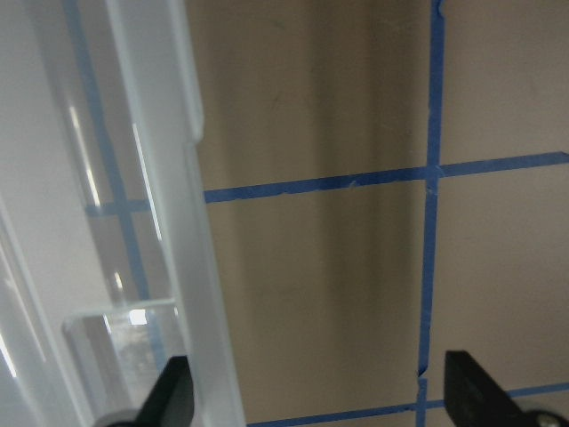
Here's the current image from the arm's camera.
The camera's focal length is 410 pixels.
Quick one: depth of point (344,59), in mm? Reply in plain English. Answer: Point (344,59) sits 284 millimetres from the camera.
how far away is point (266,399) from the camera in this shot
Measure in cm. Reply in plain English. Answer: In camera coordinates, point (266,399) has a depth of 39.3 centimetres.
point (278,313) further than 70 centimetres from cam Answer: No.
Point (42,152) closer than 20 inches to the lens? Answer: Yes.
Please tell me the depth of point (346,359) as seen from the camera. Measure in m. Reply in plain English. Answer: From the viewpoint of this photo, point (346,359) is 0.381 metres away.
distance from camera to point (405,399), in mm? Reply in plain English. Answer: Point (405,399) has a depth from the camera of 405 millimetres.
